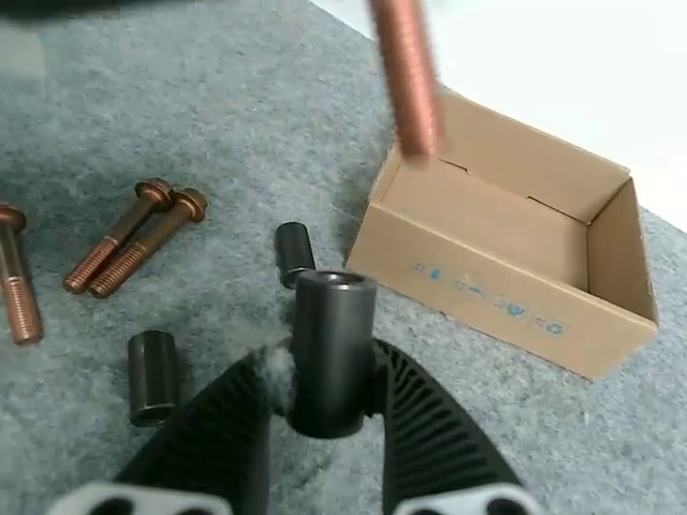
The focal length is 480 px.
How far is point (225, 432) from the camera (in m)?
0.090
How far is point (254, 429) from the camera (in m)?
0.095
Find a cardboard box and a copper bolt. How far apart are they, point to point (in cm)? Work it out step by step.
Cardboard box: pixel (511, 233), depth ≈ 33.4 cm
Copper bolt: pixel (154, 192), depth ≈ 25.2 cm
Offset across the image ≈ 21.3 cm
Depth offset = 33.4 - 25.2 = 8.2 cm
Straight-line distance = √(offset across the image² + depth offset²) = √(21.3² + 8.2²) = 22.8 cm
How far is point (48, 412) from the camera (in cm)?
18.0
